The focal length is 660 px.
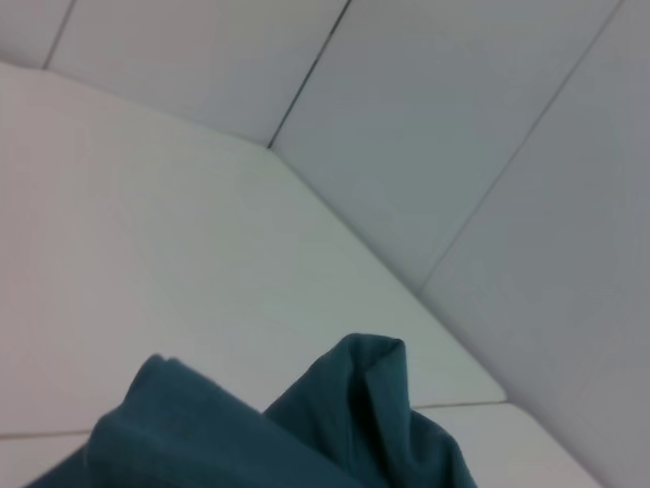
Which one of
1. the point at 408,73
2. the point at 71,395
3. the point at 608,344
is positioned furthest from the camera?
the point at 408,73

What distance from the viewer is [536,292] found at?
0.80 m

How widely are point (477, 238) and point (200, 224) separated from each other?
1.201 feet

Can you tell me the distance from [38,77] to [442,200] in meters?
0.54

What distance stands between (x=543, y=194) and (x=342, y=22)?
1.500ft

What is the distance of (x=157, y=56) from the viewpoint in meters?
0.93

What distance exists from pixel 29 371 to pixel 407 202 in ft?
2.09

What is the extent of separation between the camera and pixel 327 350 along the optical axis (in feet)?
2.06

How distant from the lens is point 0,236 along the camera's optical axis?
50.1cm

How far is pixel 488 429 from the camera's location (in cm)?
67.1

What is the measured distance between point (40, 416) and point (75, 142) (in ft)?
1.38

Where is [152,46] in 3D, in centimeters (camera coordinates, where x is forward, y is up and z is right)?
(92.0, 27.1, -23.5)

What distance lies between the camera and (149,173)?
0.76 m

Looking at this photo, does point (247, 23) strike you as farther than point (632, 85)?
Yes

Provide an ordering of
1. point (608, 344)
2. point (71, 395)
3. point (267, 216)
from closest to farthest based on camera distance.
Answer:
1. point (71, 395)
2. point (608, 344)
3. point (267, 216)

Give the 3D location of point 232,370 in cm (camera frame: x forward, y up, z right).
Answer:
(51.2, -9.8, -7.2)

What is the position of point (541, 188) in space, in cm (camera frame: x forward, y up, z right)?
(82.0, 6.8, 26.6)

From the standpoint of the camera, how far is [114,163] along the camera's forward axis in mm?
731

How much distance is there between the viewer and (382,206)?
3.202ft

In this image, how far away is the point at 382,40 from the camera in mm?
1013

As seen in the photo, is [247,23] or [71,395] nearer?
[71,395]

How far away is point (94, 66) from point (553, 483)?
0.74 meters
